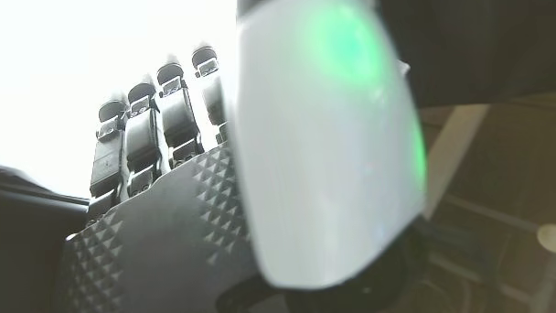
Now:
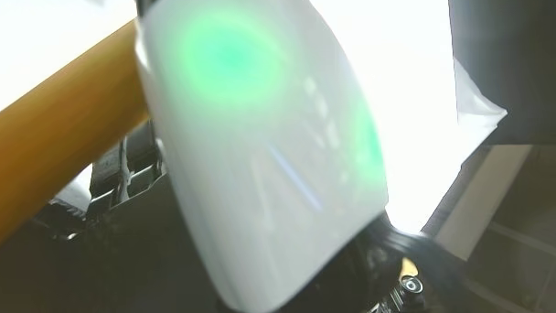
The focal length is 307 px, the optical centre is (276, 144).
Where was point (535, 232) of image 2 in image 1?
[485, 201]
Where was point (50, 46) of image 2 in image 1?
out of view
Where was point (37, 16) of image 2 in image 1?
out of view
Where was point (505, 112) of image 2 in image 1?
[409, 66]
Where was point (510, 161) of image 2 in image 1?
[462, 136]
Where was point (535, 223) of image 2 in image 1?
[485, 193]
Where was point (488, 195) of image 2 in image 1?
[442, 169]
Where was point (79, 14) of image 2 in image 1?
out of view
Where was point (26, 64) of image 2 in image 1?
out of view
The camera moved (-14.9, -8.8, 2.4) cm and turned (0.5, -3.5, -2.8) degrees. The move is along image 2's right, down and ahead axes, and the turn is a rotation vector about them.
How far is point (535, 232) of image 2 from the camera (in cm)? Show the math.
In image 1: (485, 201)
Lens distortion: too large to triangulate
Depth by eye ≈ 188.1 cm
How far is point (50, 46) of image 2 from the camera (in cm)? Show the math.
In image 1: out of view, so can't triangulate
Depth by eye ≈ 21.7 cm
